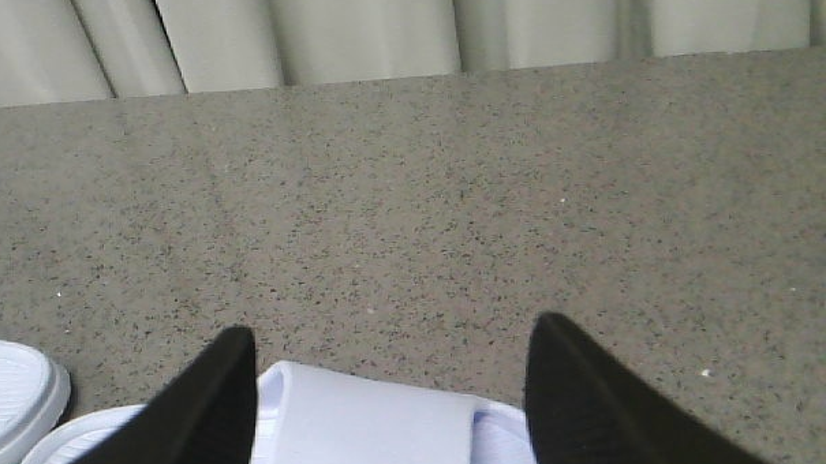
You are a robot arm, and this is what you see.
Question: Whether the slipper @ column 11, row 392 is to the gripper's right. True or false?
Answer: False.

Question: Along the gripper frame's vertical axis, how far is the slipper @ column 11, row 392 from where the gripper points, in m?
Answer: Move the gripper 0.138 meters down.

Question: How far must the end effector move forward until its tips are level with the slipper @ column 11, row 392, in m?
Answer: The slipper @ column 11, row 392: 0.176 meters.

